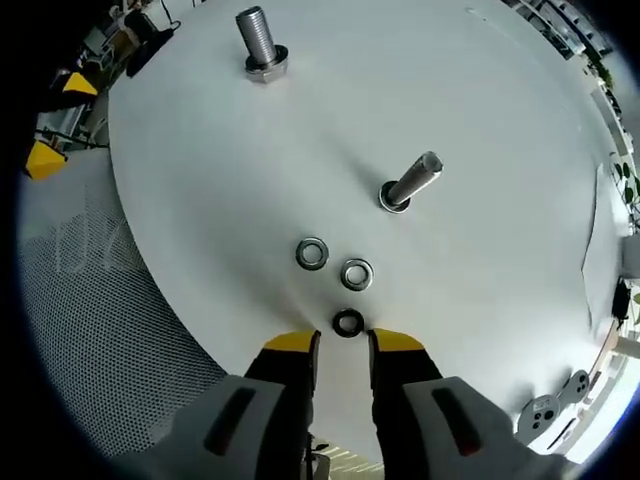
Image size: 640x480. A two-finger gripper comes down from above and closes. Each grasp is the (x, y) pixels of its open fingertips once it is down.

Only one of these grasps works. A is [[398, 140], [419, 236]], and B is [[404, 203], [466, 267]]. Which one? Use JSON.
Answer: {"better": "A", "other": "finger_hits_object"}

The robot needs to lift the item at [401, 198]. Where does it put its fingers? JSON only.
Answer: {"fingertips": [[370, 154], [442, 217]]}

